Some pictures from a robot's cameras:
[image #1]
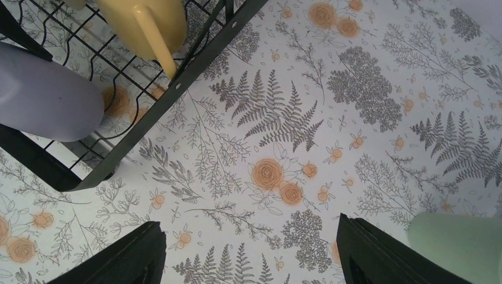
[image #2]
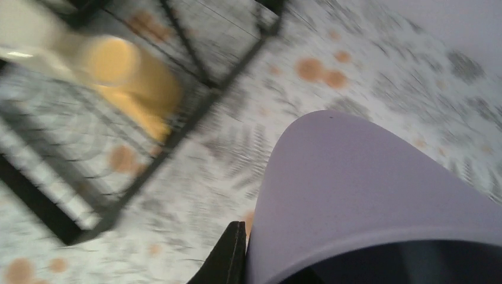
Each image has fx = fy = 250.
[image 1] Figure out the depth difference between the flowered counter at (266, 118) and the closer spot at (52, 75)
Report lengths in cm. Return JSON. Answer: {"answer_cm": 12.4}
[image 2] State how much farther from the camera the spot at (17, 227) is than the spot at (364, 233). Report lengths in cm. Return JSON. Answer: {"answer_cm": 30.0}
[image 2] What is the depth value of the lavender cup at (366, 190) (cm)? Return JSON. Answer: {"answer_cm": 6.9}
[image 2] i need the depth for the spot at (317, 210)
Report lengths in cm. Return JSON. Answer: {"answer_cm": 7.0}
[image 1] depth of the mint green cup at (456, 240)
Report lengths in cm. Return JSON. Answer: {"answer_cm": 26.8}
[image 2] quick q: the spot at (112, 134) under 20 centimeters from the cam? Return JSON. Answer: {"answer": false}
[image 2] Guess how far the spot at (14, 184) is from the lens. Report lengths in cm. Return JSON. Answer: {"answer_cm": 31.1}
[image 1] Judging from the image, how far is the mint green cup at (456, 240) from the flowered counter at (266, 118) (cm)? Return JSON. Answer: {"answer_cm": 25.0}
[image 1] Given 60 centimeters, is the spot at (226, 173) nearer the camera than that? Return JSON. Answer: {"answer": true}
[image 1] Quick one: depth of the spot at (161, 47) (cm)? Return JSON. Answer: {"answer_cm": 24.1}
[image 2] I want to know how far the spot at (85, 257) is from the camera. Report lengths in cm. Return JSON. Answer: {"answer_cm": 34.4}
